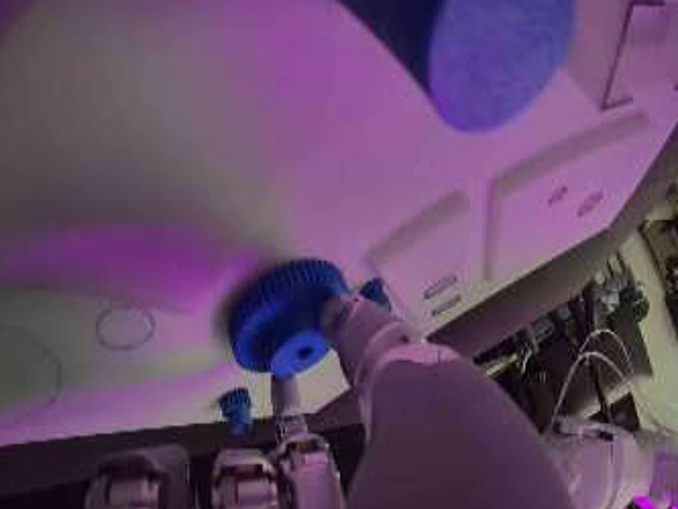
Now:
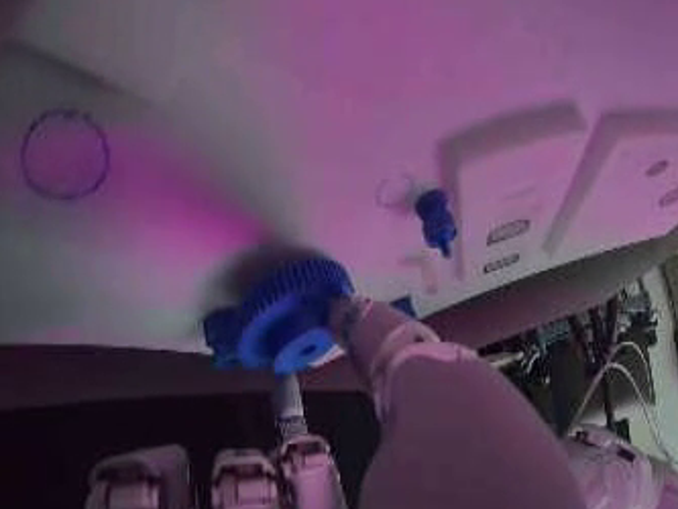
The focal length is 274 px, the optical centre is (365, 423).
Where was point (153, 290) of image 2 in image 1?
[183, 387]
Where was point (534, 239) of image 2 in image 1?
[466, 282]
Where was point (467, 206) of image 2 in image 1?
[398, 286]
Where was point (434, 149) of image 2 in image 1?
[362, 260]
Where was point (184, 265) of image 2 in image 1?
[203, 369]
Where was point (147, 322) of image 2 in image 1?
[177, 407]
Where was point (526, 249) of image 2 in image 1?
[463, 290]
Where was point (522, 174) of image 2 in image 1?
[433, 252]
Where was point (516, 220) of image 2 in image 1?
[445, 276]
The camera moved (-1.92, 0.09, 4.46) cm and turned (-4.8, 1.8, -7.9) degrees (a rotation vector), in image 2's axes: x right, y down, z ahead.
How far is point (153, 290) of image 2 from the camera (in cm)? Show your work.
Match in image 1: (183, 387)
Lens distortion: too large to triangulate
Estimated depth ~ 8.8 cm
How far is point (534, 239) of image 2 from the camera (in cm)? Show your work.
Match in image 1: (466, 282)
Lens distortion: too large to triangulate
Estimated depth ~ 13.6 cm
